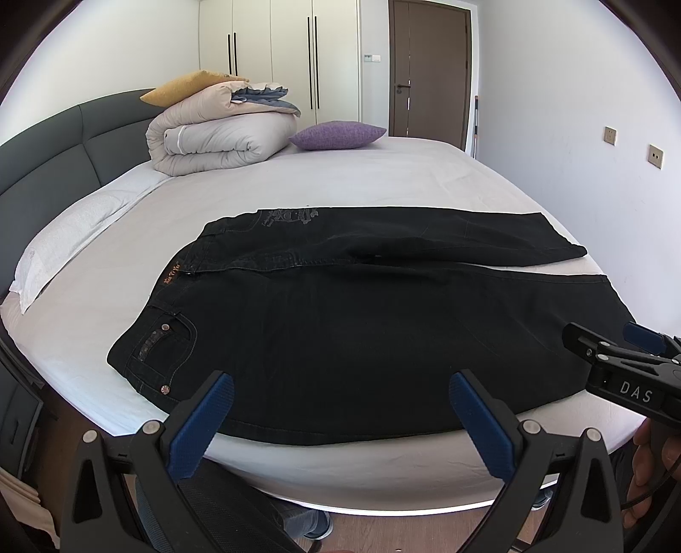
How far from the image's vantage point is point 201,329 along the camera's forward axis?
0.26 meters

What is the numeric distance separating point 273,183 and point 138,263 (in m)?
0.44

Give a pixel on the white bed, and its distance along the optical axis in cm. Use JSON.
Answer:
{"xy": [361, 182], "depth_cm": 66.1}

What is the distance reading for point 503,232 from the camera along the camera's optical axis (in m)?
0.41

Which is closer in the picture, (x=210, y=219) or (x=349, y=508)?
(x=349, y=508)

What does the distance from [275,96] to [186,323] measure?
1264 mm

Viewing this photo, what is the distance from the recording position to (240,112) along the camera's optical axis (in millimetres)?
853

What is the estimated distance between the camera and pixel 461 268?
1.099 feet

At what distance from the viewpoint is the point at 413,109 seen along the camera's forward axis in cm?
253.0

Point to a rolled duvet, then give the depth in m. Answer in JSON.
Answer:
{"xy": [221, 136], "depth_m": 0.856}

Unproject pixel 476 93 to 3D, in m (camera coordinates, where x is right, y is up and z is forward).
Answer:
(1.663, 2.459, 2.239)

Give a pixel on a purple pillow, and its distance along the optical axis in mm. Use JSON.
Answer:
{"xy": [337, 135], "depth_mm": 1009}

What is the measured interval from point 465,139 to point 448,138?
0.779 ft

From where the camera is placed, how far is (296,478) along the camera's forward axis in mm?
167

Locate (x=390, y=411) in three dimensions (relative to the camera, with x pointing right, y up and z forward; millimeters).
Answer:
(41, -94, 197)

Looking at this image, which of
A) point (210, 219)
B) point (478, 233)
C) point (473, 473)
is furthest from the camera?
point (210, 219)

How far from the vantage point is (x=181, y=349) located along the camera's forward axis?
0.790 ft

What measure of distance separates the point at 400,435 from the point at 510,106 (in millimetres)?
2832

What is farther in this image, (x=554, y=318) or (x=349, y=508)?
(x=554, y=318)

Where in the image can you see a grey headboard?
(64, 148)

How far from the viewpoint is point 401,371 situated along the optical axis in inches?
8.91
